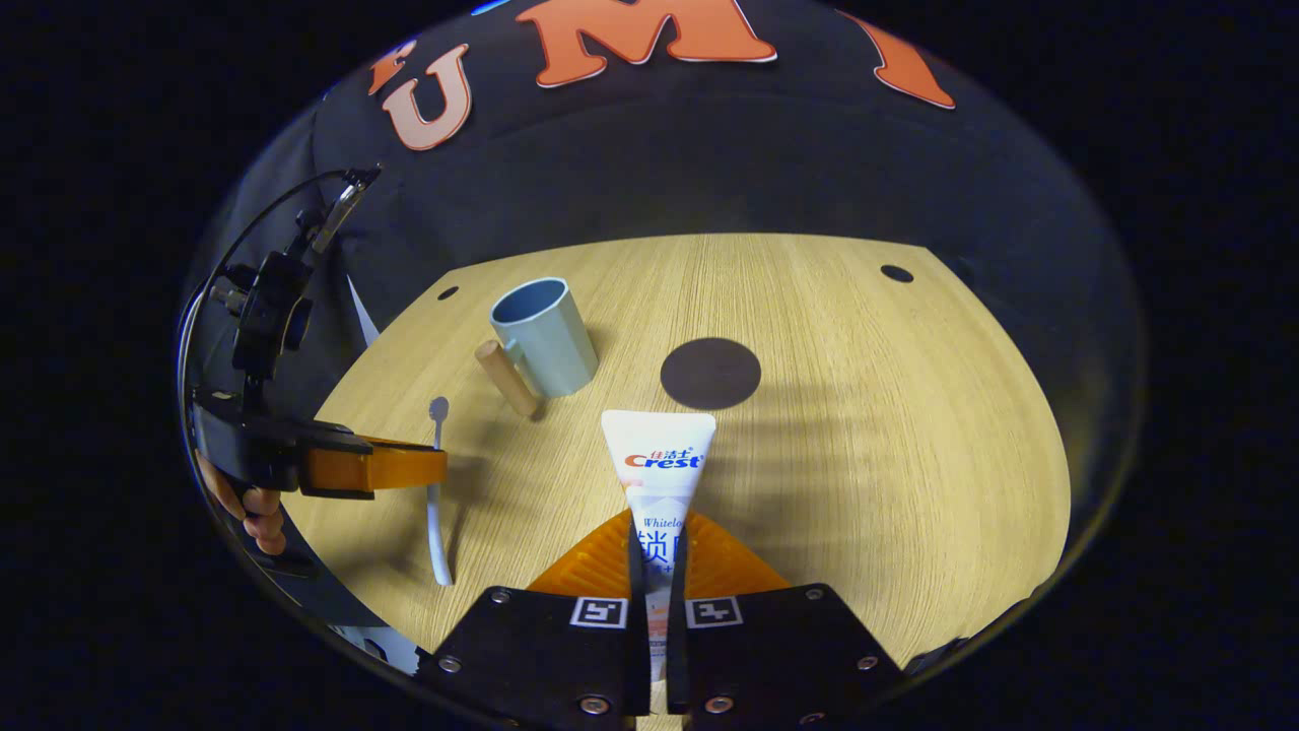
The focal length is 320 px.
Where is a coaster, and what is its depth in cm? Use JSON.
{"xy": [710, 374], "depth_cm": 27.9}
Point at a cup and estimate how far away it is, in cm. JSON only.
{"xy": [545, 337], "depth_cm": 24.6}
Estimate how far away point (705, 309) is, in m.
0.354
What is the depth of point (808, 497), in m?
0.186
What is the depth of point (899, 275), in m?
0.360
